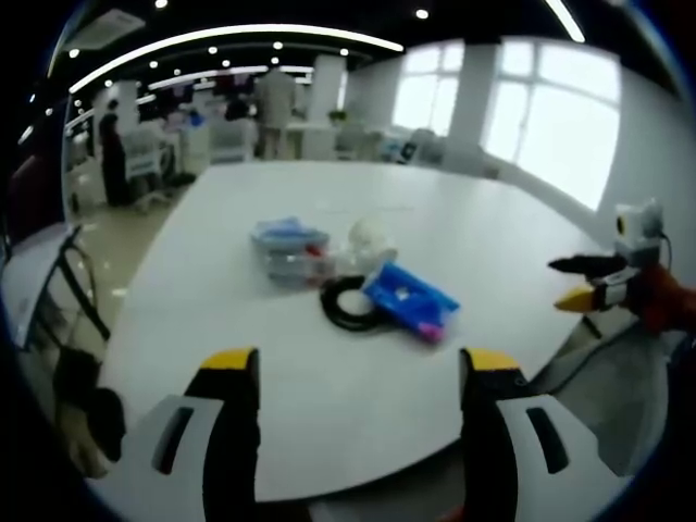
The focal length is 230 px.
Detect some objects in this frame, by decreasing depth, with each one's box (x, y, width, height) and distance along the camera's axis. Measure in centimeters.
- green potted plant: [328, 109, 19, 16]; 309.2 cm
- white office chair: [210, 117, 48, 46]; 194.2 cm
- black cable coil: [320, 276, 69, 56]; 34.4 cm
- blue plastic packet: [362, 262, 98, 79]; 31.5 cm

